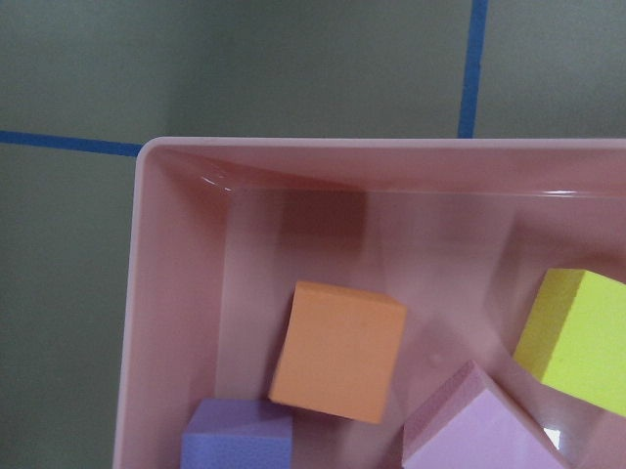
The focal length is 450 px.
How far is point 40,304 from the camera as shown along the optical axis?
36.1cm

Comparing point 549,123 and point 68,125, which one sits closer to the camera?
point 549,123

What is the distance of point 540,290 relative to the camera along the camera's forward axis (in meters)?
0.281

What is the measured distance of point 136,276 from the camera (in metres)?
0.234

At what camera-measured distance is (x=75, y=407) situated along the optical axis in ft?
1.147

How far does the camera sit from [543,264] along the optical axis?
0.928 ft

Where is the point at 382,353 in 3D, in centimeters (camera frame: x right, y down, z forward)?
(3.8, 6.5, 24.4)

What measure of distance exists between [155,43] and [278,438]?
29.8 cm

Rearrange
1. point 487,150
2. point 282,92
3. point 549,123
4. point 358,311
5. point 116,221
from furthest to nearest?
point 116,221 → point 282,92 → point 549,123 → point 358,311 → point 487,150

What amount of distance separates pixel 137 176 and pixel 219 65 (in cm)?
14.2

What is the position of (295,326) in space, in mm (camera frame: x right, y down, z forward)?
(-10, 52, 250)

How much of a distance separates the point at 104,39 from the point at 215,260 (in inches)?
8.05

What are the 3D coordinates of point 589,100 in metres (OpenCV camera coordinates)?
(0.174, -0.084, 0.284)

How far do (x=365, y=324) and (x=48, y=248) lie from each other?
270mm

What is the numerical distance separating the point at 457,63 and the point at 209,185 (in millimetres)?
185

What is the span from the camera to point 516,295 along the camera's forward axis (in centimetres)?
28.6

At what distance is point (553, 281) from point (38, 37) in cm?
43.0

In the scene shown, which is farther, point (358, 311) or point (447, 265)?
point (447, 265)

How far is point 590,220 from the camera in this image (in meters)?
0.278

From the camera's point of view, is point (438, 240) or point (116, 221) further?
point (116, 221)

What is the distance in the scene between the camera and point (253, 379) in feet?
1.042

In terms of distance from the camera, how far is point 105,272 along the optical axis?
35.0 centimetres

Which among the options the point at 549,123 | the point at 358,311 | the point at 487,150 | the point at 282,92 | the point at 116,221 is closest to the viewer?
the point at 487,150
